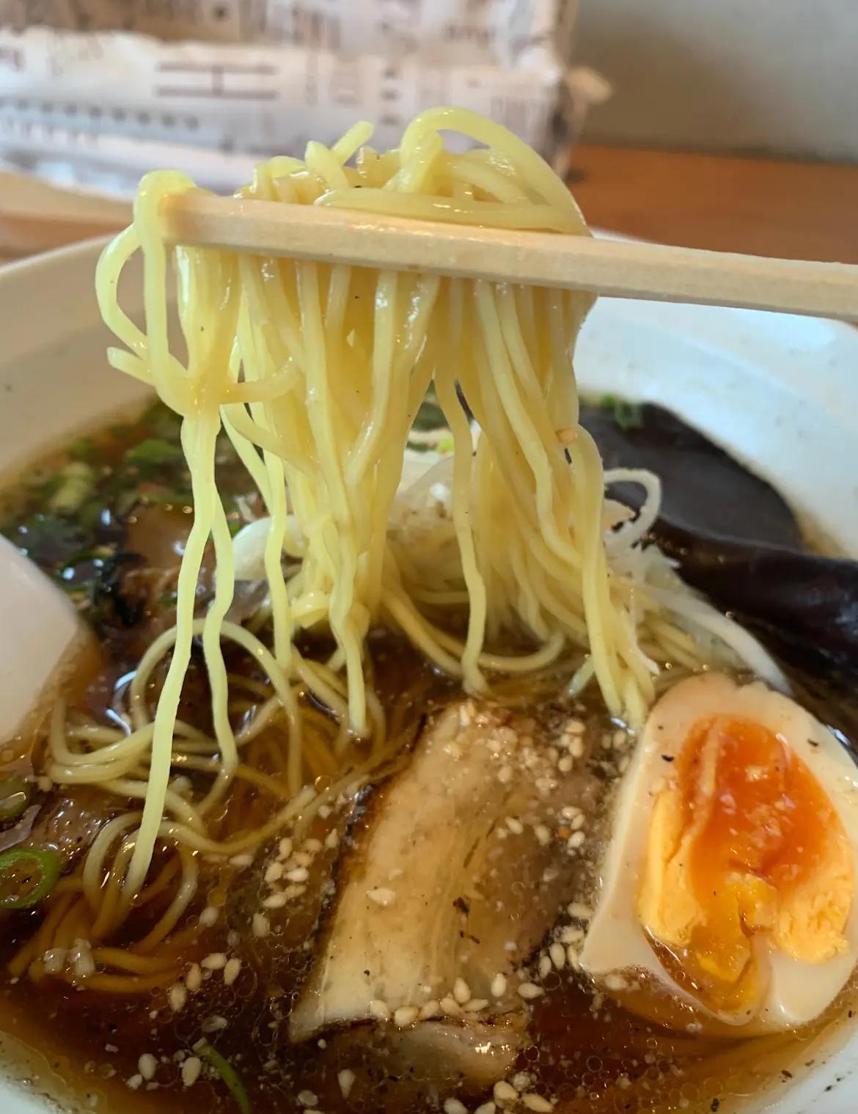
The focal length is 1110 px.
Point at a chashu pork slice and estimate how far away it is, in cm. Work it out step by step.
Location: (447, 884)
Edge pixels: (380, 1019), (531, 717)
Span in the image = sqrt((531 - 380)^2 + (1019 - 717)^2) = 338 px
Real span ≈ 4.7 cm
Distance = focal length * real span / span in the image = 1110 * 4.7 / 338 = 15.4 cm
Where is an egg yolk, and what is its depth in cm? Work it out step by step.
Location: (742, 862)
Edge pixels: (735, 1007), (746, 720)
Span in the image = sqrt((746 - 735)^2 + (1007 - 720)^2) = 287 px
Real span ≈ 3.9 cm
Distance = focal length * real span / span in the image = 1110 * 3.9 / 287 = 15.1 cm
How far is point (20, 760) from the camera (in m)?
0.17
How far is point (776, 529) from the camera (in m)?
0.20
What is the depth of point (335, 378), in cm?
14.5
